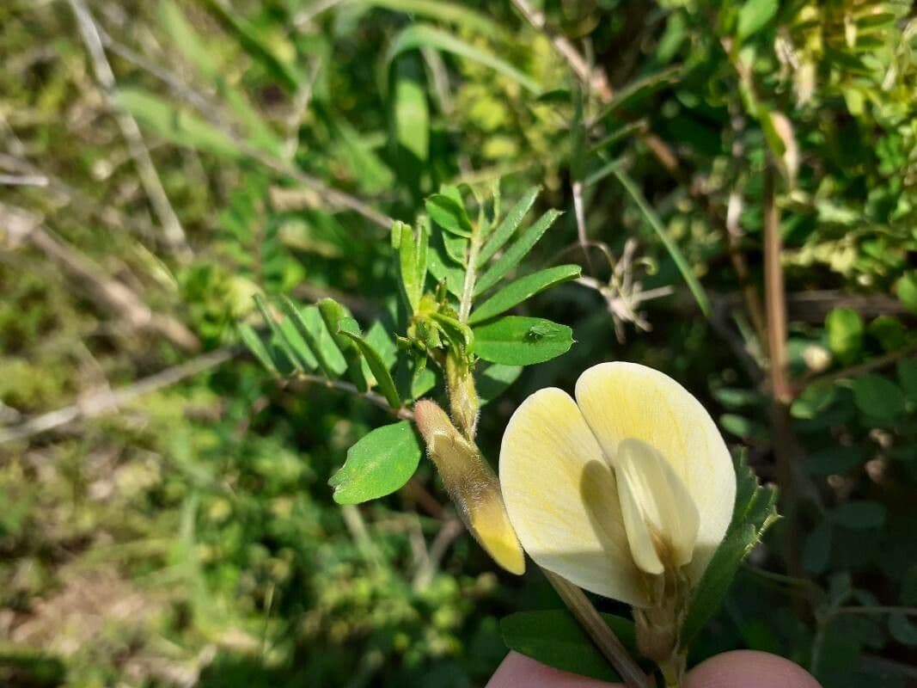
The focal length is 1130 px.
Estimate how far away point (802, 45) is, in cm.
15.2
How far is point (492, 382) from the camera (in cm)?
13.4
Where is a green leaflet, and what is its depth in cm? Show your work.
Position in the image: (730, 549)
Opposite edges: (685, 647), (756, 478)
Size in pixels = √((756 − 685)² + (647 − 478)²) = 183 px
Physical size ≈ 1.9 cm
Depth = focal length × physical size / size in pixels = 1130 × 1.9 / 183 = 11.7 cm
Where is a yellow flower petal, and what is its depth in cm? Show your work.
Position in the image: (565, 498)
Opposite edges: (523, 402), (617, 599)
Size in pixels = √((617 − 523)² + (599 − 402)²) = 218 px
Physical size ≈ 2.1 cm
Depth = focal length × physical size / size in pixels = 1130 × 2.1 / 218 = 10.9 cm
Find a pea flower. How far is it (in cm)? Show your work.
Position in the image: (620, 492)
Opposite edges: (577, 382), (679, 648)
Size in pixels = √((679 − 577)² + (648 − 382)²) = 285 px
Physical size ≈ 2.8 cm
Depth = focal length × physical size / size in pixels = 1130 × 2.8 / 285 = 11.1 cm
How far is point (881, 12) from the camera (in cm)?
14.3
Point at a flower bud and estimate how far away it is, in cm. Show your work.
Position in the image: (470, 486)
Opposite edges: (423, 400), (520, 573)
Size in pixels = √((520 − 423)² + (573 − 400)²) = 198 px
Physical size ≈ 2.0 cm
Depth = focal length × physical size / size in pixels = 1130 × 2.0 / 198 = 11.4 cm
